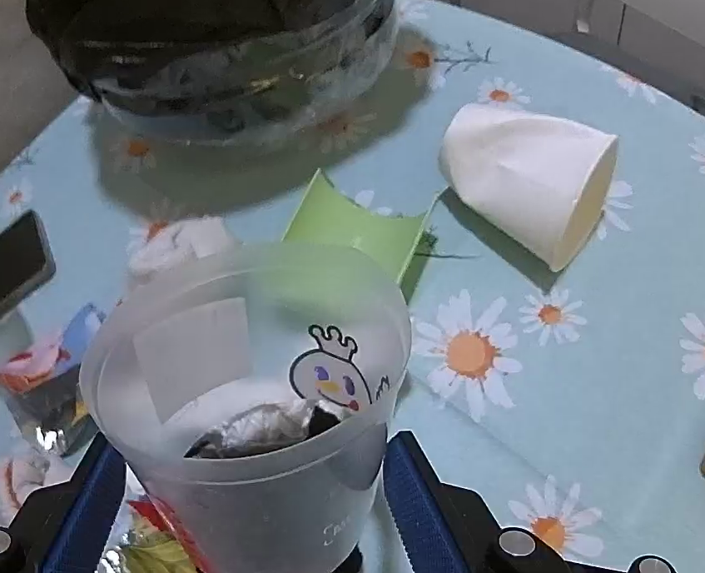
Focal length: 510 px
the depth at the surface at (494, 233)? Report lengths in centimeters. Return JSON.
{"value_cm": 30.2}
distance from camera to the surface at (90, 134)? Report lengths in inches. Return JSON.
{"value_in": 16.2}
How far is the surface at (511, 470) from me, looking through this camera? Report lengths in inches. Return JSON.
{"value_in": 9.3}
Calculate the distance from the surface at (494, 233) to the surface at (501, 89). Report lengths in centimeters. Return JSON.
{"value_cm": 13.4}
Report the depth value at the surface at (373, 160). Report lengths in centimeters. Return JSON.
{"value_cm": 34.2}
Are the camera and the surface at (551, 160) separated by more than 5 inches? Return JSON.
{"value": true}
